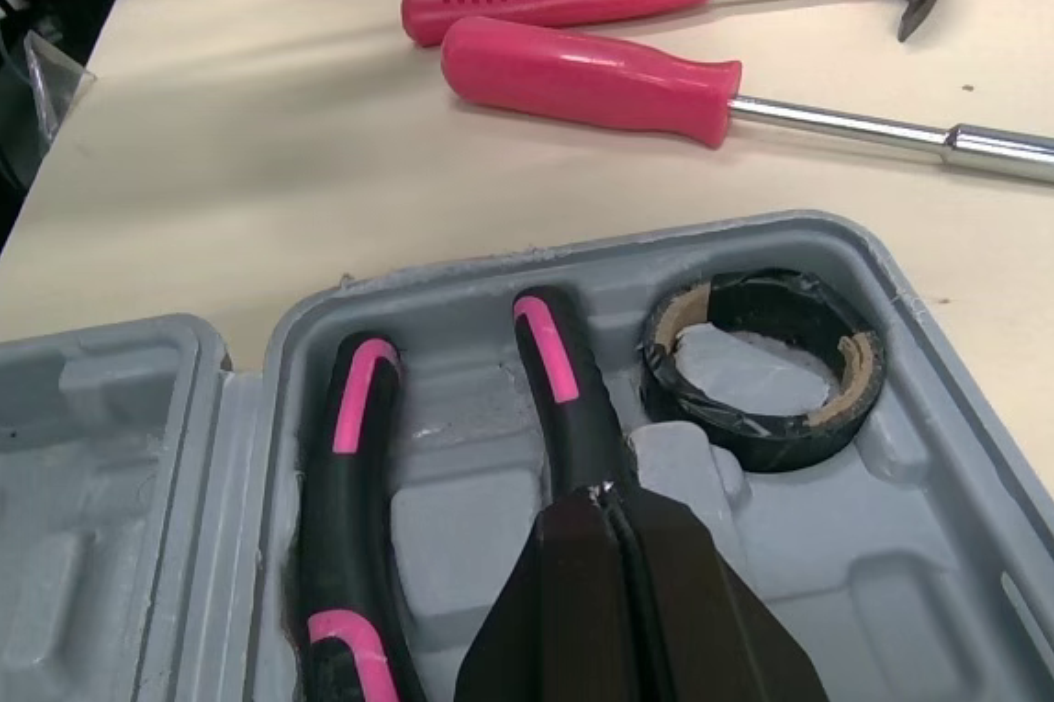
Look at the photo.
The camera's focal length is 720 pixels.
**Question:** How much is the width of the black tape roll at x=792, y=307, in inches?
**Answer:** 1.8

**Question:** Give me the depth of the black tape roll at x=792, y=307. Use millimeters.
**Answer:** 146

